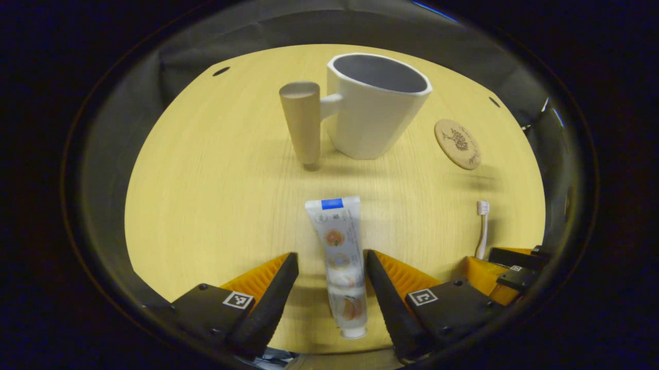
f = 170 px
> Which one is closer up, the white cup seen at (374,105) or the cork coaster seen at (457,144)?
Comparing the white cup seen at (374,105) with the cork coaster seen at (457,144), the nearer to the camera is the white cup.
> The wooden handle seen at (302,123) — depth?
The wooden handle seen at (302,123) sits 10.4 cm from the camera.
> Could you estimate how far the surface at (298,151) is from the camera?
The z-distance from the camera to the surface at (298,151) is 14.3 cm.
